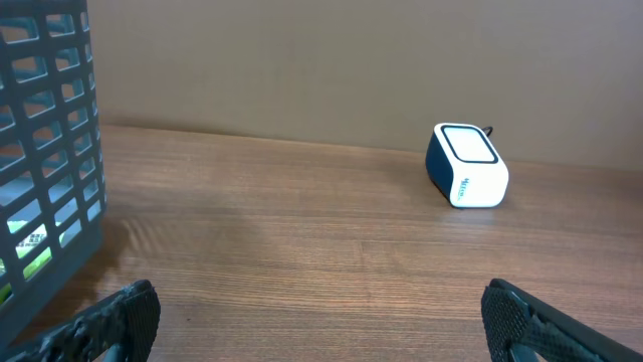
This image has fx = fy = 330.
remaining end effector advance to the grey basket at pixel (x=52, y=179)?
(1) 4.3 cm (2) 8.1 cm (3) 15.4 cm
3
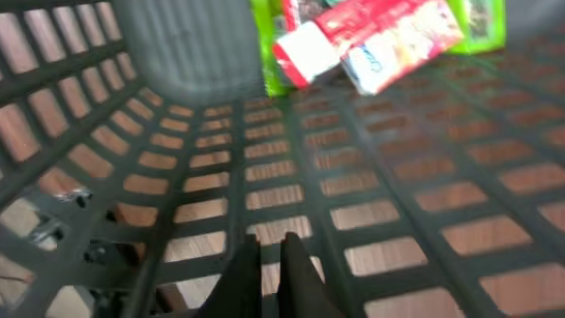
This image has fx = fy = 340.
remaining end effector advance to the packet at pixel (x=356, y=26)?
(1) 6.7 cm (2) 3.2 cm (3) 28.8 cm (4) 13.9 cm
4
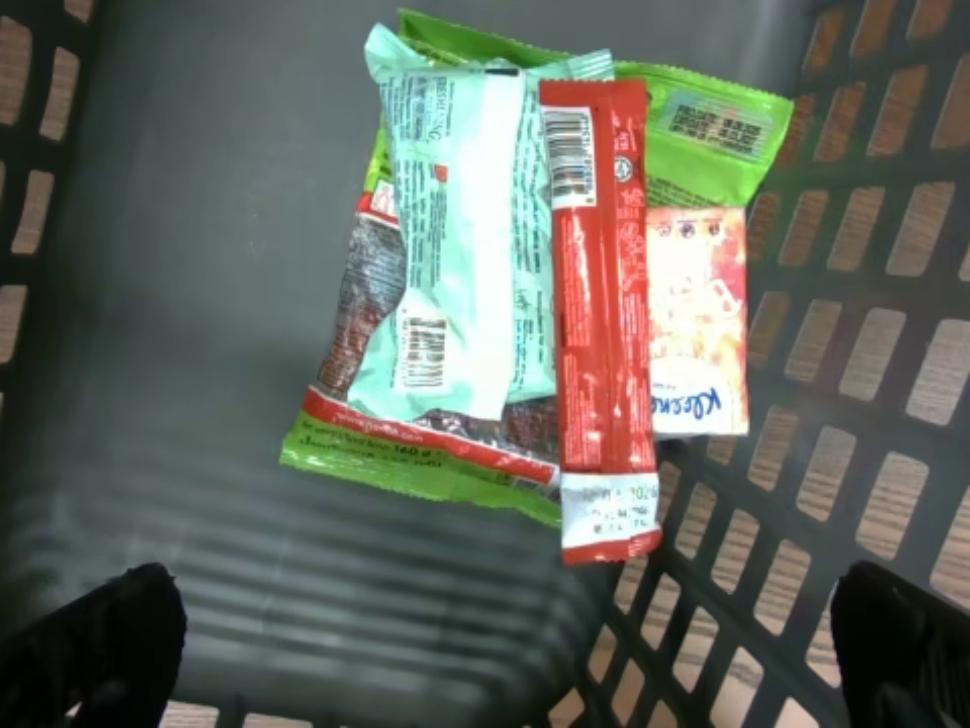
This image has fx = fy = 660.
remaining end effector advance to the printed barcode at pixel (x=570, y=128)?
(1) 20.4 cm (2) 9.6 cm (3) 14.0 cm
3
